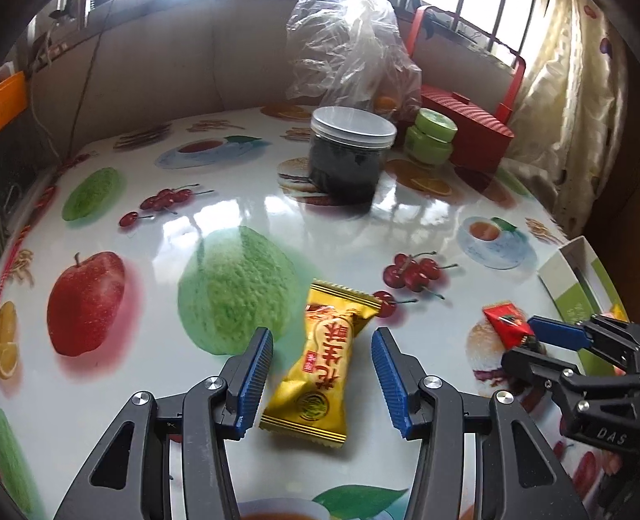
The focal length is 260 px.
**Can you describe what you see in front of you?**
A glossy tabletop printed with fruit and teacups has a shiny gold wrapped snack lying on it, with black gripper jaws with blue pads in the foreground. Behind it are a dark-filled jar with a pale lid, a small green jar, a red container and a clear plastic bag. A small red packet, a green and white box and part of another black gripper are on the right, and a pale curtain hangs near a barred window.

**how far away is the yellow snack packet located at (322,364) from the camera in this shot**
10.4 centimetres

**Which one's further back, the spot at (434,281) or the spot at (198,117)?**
The spot at (198,117)

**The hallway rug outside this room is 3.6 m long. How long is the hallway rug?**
The hallway rug is 3.6 m long.

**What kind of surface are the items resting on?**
A glossy, fruit-patterned tabletop

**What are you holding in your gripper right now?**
Nothing; the jaws are open

